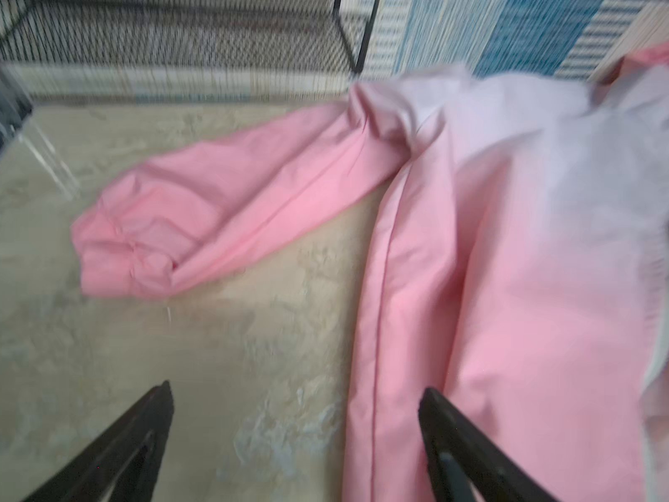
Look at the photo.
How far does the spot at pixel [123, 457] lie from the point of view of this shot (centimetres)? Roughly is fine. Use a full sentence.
Relative to the camera, the spot at pixel [123, 457] sits at a depth of 6 centimeters.
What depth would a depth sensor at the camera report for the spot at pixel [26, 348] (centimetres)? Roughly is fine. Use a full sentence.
The estimated depth of the spot at pixel [26, 348] from the camera is 16 centimeters.
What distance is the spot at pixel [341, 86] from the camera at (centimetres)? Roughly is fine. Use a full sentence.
Looking through the camera, the spot at pixel [341, 86] is about 41 centimeters away.
